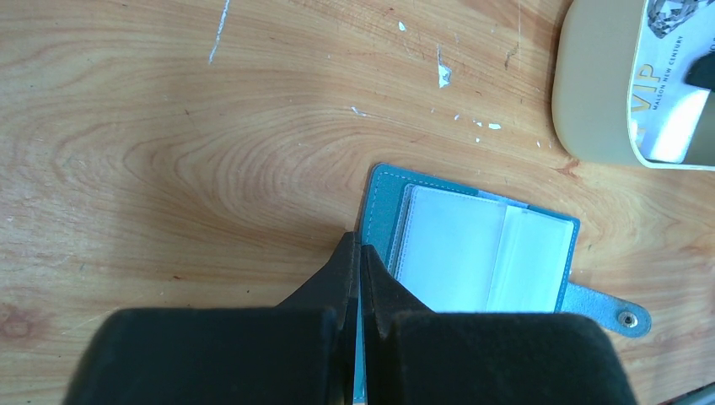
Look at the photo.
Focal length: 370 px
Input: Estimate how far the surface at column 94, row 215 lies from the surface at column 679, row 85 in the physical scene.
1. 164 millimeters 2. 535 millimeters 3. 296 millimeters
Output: 3.
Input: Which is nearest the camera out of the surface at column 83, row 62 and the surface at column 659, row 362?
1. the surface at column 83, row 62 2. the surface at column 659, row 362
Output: 1.
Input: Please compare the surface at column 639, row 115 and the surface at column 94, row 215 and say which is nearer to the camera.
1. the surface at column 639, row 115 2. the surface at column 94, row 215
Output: 2.
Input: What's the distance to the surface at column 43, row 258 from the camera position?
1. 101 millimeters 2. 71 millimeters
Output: 1.
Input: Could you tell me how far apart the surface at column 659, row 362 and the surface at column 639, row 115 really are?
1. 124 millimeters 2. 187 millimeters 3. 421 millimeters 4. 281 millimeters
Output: 4.
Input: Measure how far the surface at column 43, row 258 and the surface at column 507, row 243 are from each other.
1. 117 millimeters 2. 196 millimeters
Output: 2.
